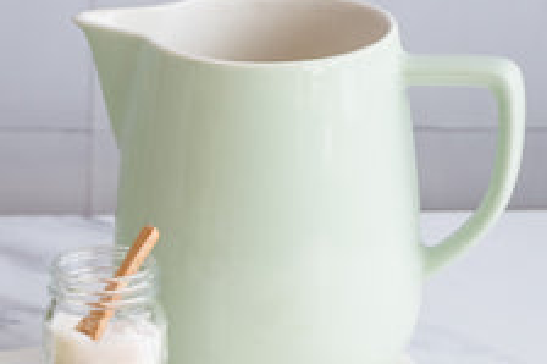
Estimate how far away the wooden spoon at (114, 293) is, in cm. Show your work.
Edges: (157, 228), (85, 336)
Actual size parallel to the image plane: about 5.6 cm
Size in the image = sqrt((157 - 85)^2 + (336 - 228)^2) = 130 px
Focal length: about 3750 px
Depth = focal length * actual size / size in the image = 3750 * 5.6 / 130 = 161.5 cm
